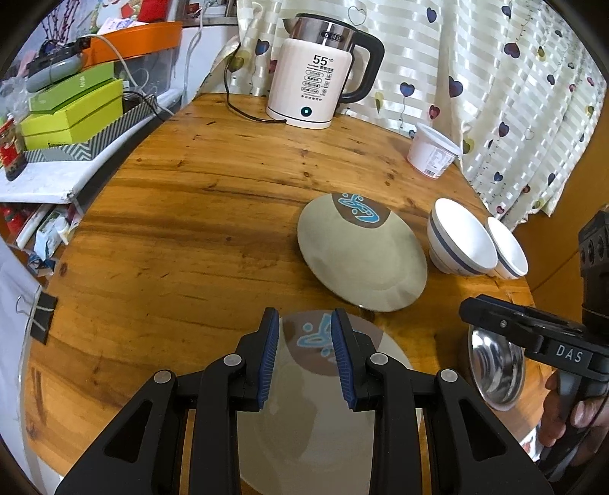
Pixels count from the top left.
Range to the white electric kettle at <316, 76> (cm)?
33.0 centimeters
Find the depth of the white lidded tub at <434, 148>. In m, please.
0.379 meters
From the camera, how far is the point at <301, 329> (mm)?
161 millimeters
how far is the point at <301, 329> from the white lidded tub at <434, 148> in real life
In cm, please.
43.5 centimeters
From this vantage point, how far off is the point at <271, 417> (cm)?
13.3 centimeters
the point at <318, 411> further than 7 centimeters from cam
yep
